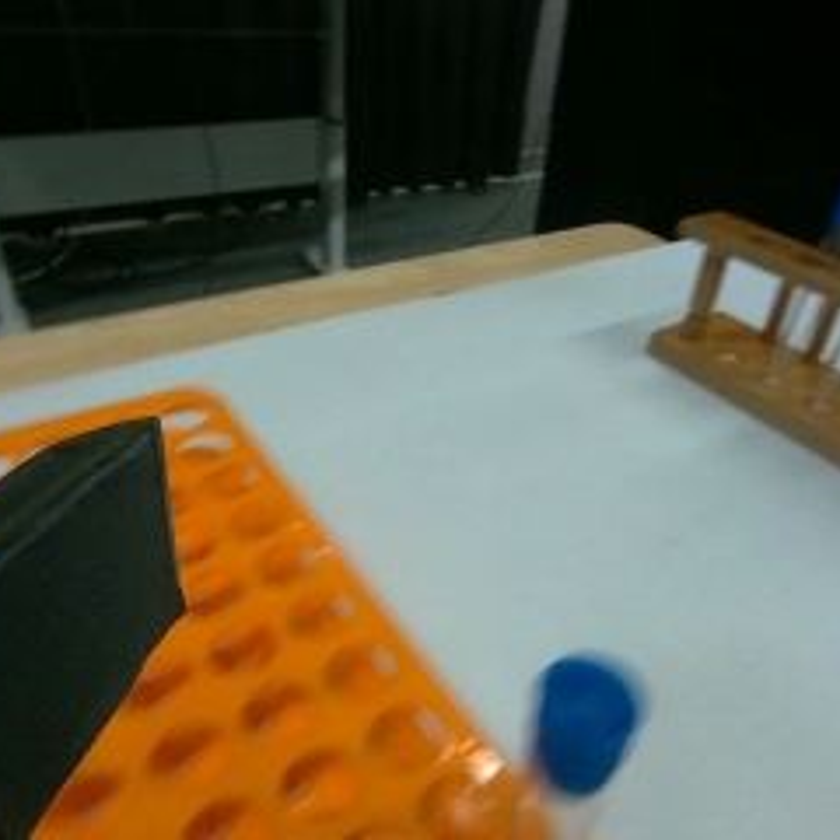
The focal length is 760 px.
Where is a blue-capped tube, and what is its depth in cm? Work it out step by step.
Position in the image: (582, 719)
Edges: (534, 741), (628, 751)
Apparent span = √((628 − 534)² + (751 − 741)²) = 95 px
Real span ≈ 1.4 cm
Distance = focal length × real span ÷ apparent span = 760 × 1.4 ÷ 95 = 11.2 cm
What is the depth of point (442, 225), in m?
2.36
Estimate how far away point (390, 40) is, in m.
2.23
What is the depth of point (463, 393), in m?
0.41
